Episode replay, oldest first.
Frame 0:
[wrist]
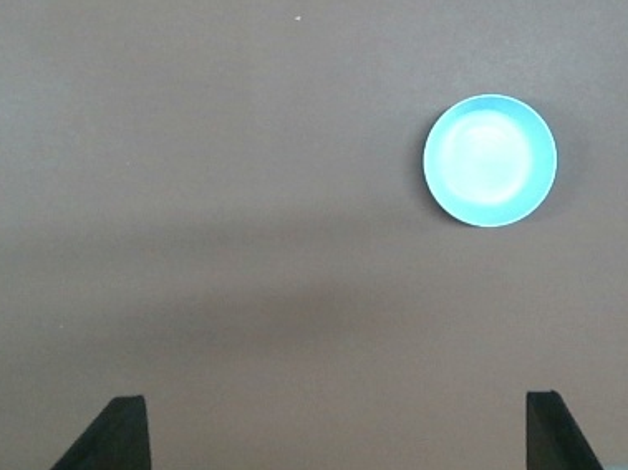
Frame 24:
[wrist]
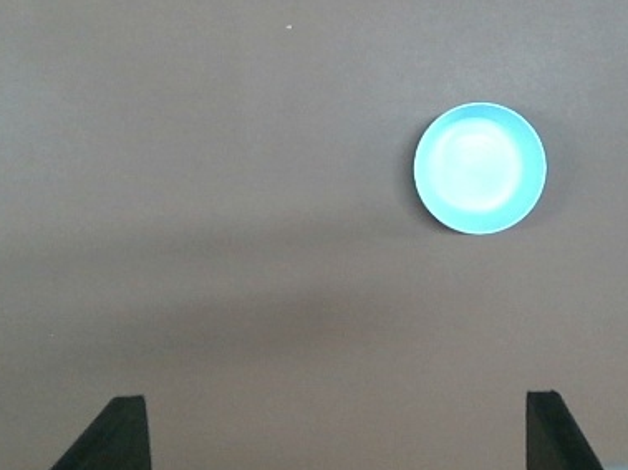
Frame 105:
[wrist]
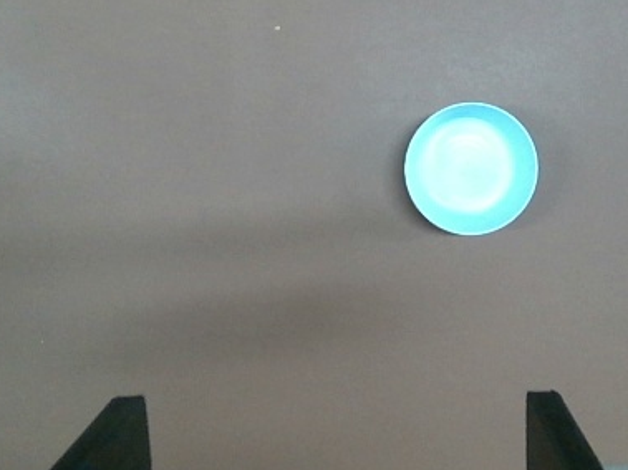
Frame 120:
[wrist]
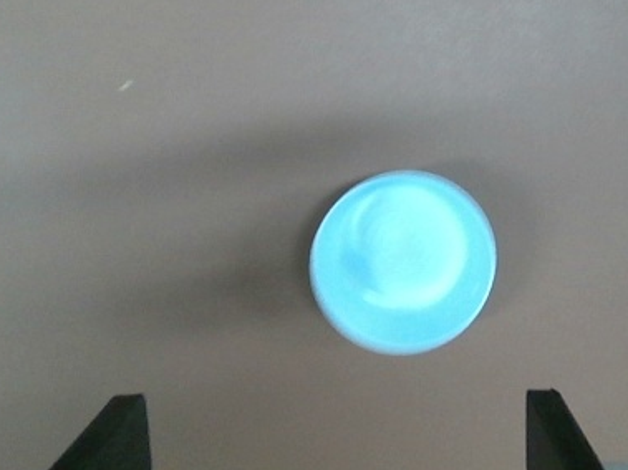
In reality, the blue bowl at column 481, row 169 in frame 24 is 12.7cm wide.
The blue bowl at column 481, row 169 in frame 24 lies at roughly 62.2cm from the camera.
